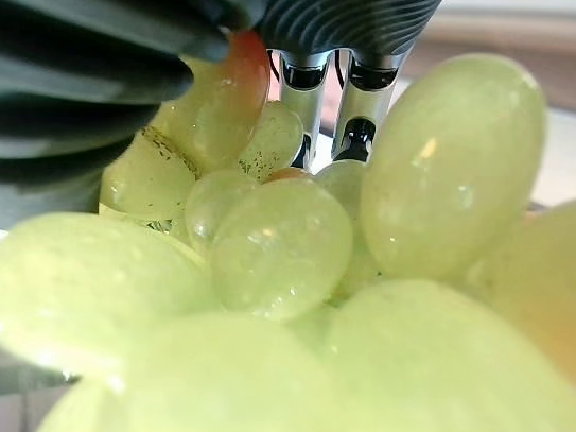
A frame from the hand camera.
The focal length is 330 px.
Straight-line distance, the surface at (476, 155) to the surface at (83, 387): 8.1 centimetres.
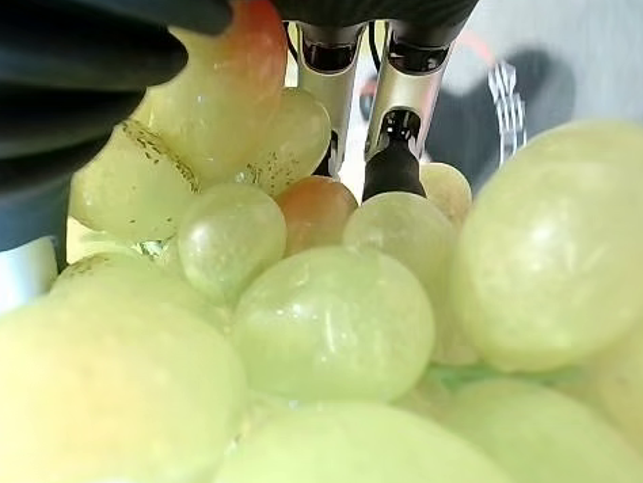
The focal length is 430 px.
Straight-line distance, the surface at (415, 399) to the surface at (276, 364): 2.3 centimetres.
